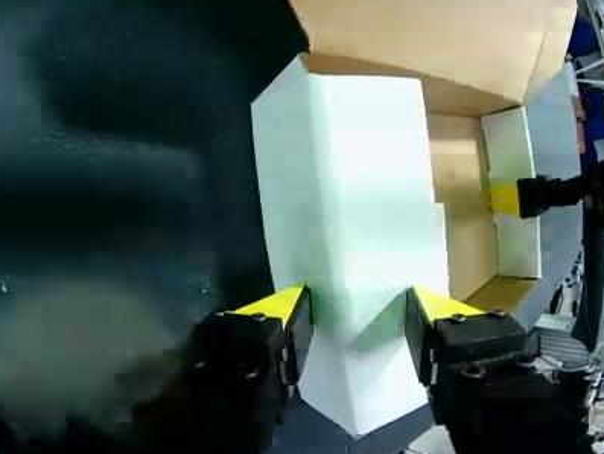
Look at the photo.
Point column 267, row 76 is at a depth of thirteen centimetres.
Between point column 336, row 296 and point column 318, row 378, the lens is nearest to point column 336, row 296.
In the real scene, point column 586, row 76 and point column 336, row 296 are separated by four hundred sixty centimetres, point to point.
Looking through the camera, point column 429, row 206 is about eleven centimetres away.
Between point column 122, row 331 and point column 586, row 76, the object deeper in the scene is point column 586, row 76.
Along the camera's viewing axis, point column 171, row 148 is eleven centimetres out.
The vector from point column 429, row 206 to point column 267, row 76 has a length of nine centimetres.
